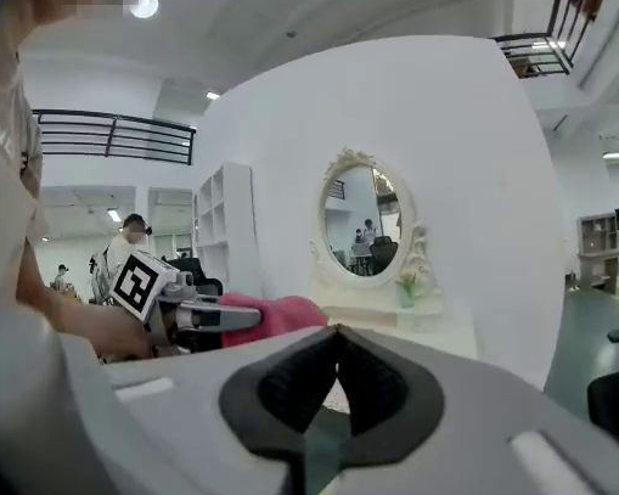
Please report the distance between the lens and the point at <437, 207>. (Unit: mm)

~667 mm

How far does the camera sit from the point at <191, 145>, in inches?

~125.1 in

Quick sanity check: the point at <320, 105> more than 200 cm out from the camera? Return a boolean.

False

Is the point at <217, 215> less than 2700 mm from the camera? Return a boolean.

True

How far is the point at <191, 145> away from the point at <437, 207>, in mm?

~4344 mm

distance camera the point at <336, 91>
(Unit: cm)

~93.1 cm

